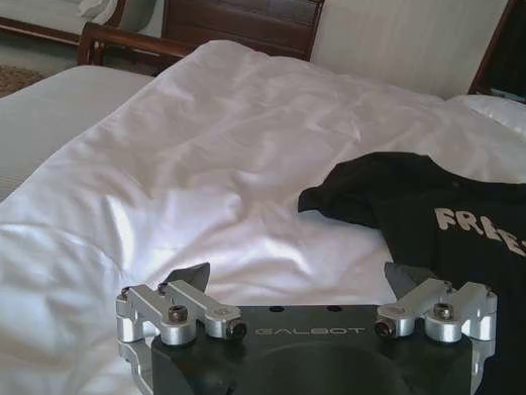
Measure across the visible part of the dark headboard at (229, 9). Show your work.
True size ≈ 114.7 cm
Edge pixels: (164, 1), (318, 21)
Size in the image = √((318 - 164)² + (21 - 1)²) = 155 px
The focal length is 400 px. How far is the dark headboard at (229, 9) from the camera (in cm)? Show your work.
Depth = focal length × true size / size in the image = 400 × 114.7 / 155 = 296.0 cm
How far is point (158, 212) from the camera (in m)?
0.43
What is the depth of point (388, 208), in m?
0.54
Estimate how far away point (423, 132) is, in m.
1.05
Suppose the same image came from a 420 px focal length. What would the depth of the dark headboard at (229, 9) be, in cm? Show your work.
Depth = focal length × true size / size in the image = 420 × 114.7 / 155 = 310.8 cm
